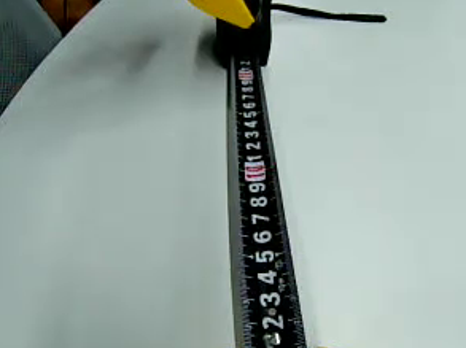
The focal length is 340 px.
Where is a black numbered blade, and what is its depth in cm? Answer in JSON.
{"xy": [274, 345], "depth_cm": 11.3}
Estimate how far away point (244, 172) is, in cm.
18.0
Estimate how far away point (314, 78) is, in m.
0.26
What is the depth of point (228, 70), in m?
0.26
